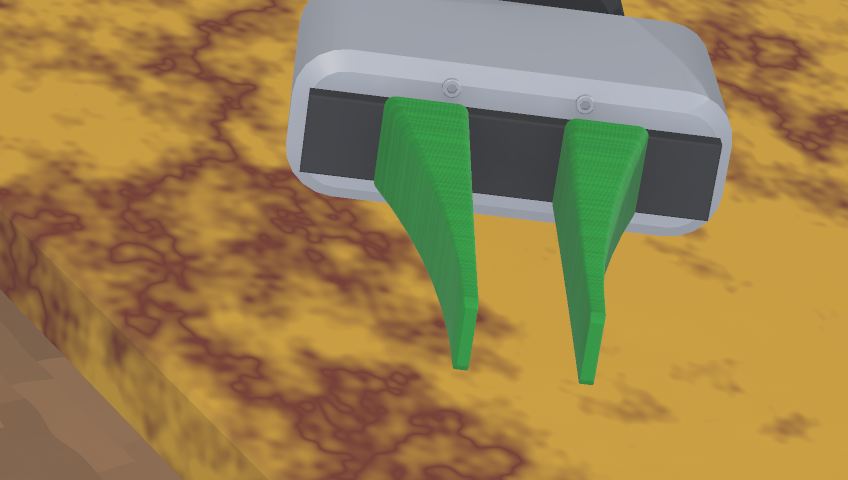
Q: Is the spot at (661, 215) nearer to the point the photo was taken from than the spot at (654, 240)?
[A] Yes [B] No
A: A
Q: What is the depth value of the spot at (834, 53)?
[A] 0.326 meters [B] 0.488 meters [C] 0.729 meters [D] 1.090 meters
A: D
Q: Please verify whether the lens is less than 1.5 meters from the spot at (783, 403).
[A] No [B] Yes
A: B
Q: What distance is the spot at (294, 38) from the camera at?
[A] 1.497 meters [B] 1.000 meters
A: B
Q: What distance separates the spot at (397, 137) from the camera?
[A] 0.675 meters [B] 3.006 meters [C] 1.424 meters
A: A
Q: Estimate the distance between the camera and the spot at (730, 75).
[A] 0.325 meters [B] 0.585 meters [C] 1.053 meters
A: C
